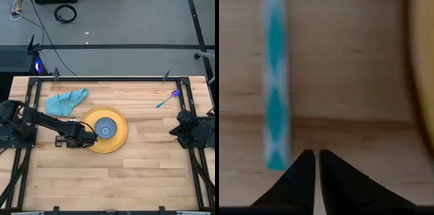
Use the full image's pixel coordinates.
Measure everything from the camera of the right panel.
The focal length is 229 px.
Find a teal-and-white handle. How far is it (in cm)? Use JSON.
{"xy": [275, 79], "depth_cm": 10.5}
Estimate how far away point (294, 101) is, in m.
0.108
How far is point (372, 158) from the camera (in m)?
0.114
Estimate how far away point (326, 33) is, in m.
0.096
